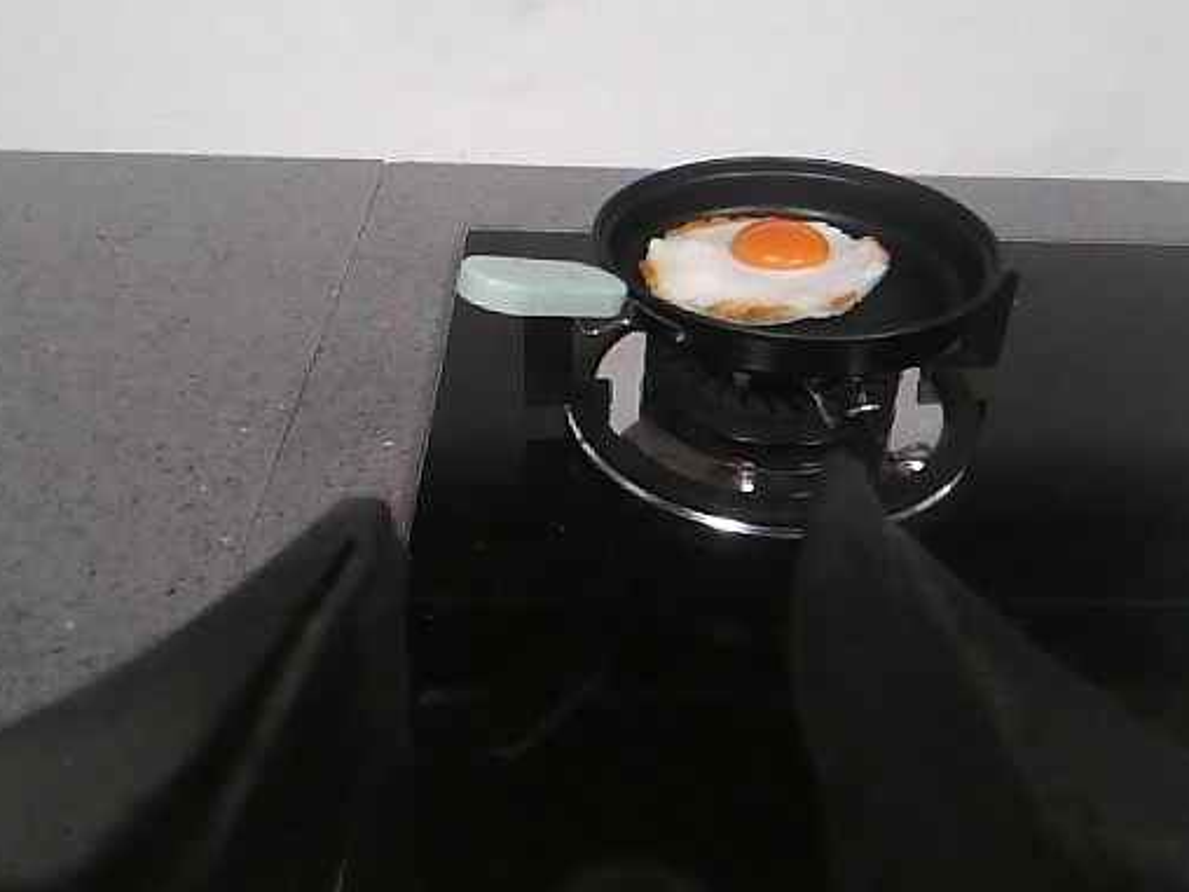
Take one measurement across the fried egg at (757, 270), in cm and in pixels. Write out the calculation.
Real size: about 10.2 cm
Edge pixels: (640, 270), (885, 270)
Apparent size = 885 - 640 = 245 px
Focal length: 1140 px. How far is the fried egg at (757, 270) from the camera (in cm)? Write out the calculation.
Depth = focal length * real size / apparent size = 1140 * 10.2 / 245 = 47.5 cm
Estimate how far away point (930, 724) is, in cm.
8.8
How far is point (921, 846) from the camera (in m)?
0.088
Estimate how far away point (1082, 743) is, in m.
0.076
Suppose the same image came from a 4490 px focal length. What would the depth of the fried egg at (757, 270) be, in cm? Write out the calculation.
Depth = focal length * real size / apparent size = 4490 * 10.2 / 245 = 186.9 cm
